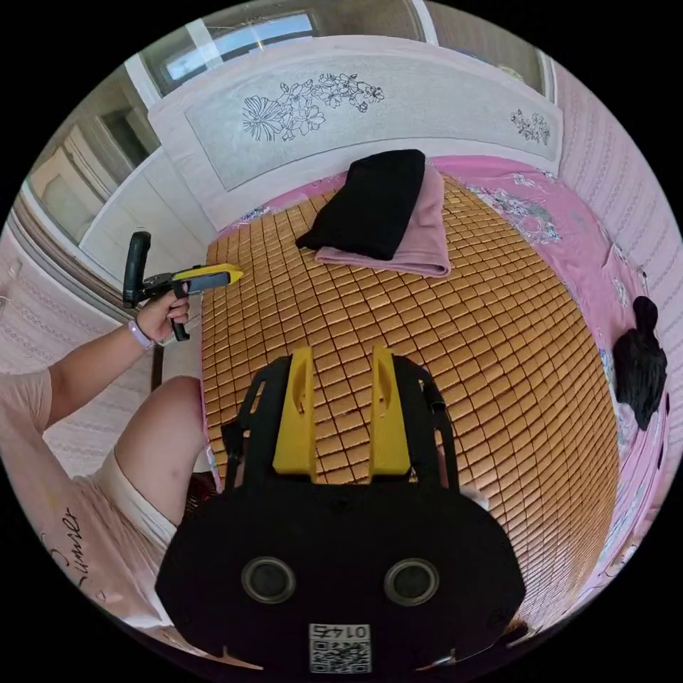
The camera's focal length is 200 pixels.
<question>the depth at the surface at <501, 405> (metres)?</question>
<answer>0.231</answer>
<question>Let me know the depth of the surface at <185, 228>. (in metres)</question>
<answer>0.519</answer>
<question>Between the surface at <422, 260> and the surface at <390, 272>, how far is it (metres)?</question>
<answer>0.062</answer>
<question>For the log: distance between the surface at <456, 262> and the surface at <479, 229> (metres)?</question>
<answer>0.153</answer>
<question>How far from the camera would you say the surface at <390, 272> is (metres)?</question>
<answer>0.339</answer>
